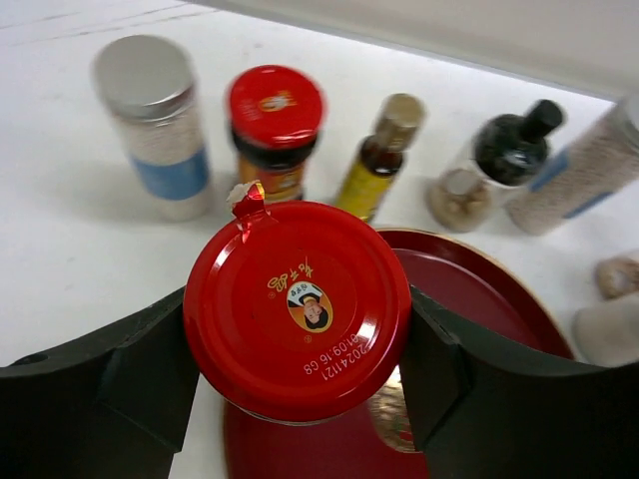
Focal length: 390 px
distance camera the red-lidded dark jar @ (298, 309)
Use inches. 4.4 inches.
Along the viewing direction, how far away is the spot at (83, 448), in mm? 69 millimeters.
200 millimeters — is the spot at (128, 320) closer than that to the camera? Yes.
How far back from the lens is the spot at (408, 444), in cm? 30.7 centimeters.
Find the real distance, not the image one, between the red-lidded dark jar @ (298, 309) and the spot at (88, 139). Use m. 0.358 meters.
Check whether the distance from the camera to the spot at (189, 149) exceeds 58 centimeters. No.
